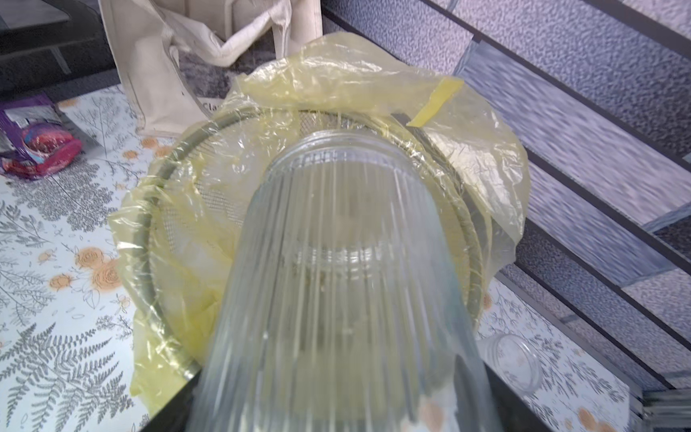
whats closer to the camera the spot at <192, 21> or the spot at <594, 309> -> The spot at <192, 21>.
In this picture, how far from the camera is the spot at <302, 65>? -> 18.6 centimeters.
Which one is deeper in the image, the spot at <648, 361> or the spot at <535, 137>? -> The spot at <648, 361>.
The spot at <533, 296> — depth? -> 57.7 centimeters.
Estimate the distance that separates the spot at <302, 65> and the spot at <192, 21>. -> 34.5 centimeters.
